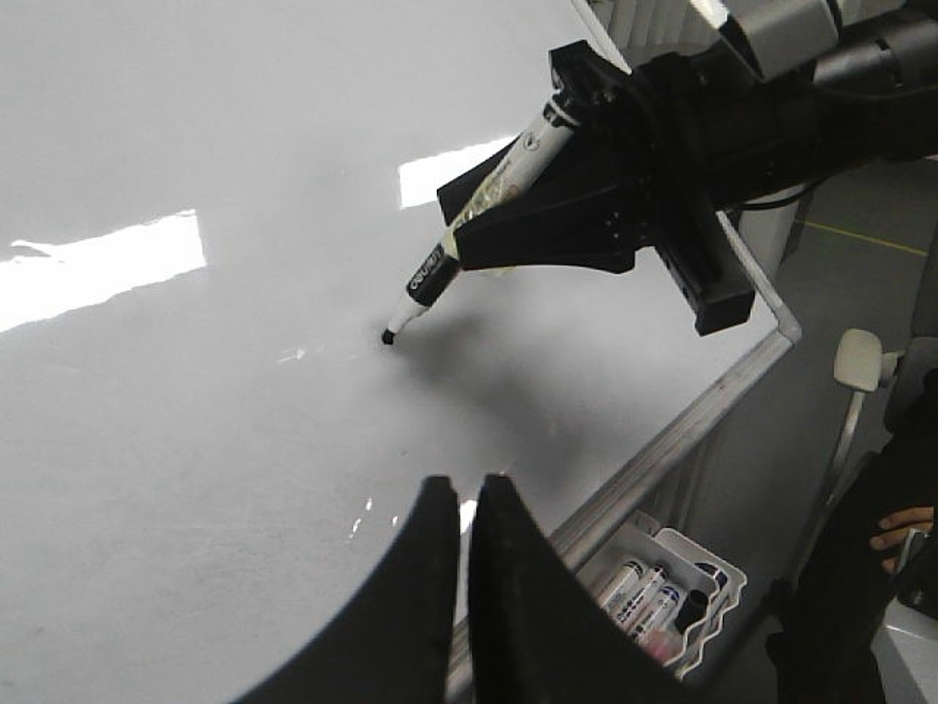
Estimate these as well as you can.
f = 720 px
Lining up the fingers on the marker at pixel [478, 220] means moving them 0.7 cm right and 0.6 cm up.
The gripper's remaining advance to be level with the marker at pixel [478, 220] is 20.2 cm.
